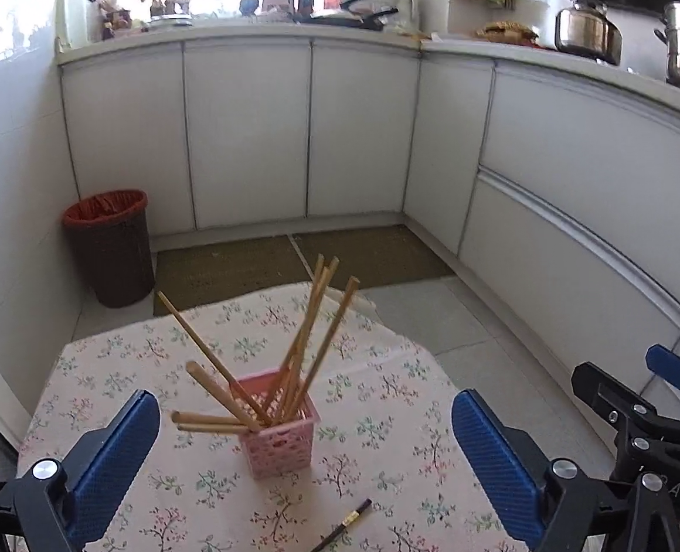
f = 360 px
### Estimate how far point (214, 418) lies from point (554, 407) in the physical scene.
86.5 centimetres.

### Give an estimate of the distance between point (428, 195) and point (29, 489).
132.2 centimetres.

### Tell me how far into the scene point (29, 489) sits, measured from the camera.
4.6 centimetres.

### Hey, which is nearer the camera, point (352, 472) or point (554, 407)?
Point (352, 472).

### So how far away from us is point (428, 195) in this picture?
126.3 centimetres.

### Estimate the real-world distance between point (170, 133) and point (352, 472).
106.1 centimetres.

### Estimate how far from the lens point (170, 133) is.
98.3 centimetres.

